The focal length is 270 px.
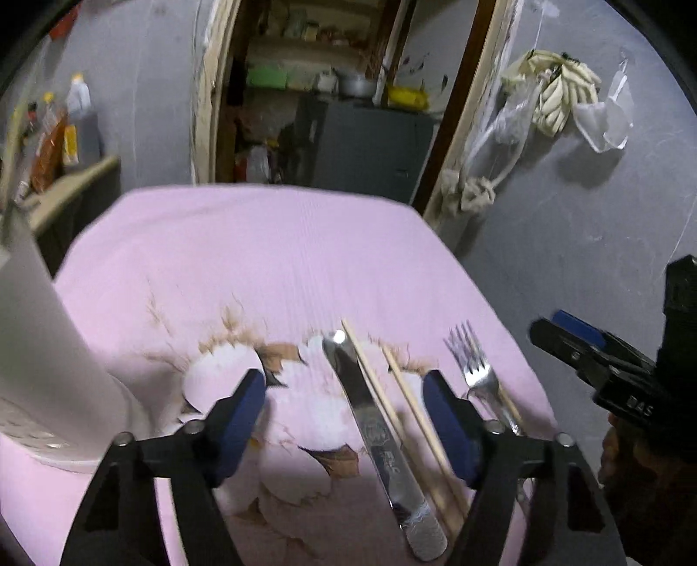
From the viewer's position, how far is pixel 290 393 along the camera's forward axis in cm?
15.0

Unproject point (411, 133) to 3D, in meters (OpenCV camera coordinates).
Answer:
(0.281, -0.712, 0.932)

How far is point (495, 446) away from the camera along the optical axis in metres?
0.062

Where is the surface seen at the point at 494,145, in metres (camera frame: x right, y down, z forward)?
(0.421, -0.444, 0.569)

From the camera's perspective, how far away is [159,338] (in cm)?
14.9

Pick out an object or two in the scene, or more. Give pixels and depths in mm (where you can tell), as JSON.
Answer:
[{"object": "steel knife", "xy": [375, 431], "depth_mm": 144}, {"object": "white cylindrical holder", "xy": [48, 348]}, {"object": "fork", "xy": [477, 369], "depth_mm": 197}, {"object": "grey wall", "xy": [587, 227]}]

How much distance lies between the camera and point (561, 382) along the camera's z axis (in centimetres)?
49.8

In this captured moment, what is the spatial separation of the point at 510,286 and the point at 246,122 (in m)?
1.582

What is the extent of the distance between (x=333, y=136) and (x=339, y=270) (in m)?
0.847

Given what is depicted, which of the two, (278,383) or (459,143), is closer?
(278,383)

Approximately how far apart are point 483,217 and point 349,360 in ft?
2.617

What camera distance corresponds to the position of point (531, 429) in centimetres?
16.2

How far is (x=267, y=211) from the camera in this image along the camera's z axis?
0.950 ft

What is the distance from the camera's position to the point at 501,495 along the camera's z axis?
44mm

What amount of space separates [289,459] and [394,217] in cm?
33.2

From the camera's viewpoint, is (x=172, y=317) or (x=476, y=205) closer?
(x=172, y=317)

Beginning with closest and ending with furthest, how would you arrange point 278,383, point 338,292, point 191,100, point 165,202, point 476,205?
point 278,383
point 338,292
point 165,202
point 191,100
point 476,205

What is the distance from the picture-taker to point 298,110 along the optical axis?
3.615ft
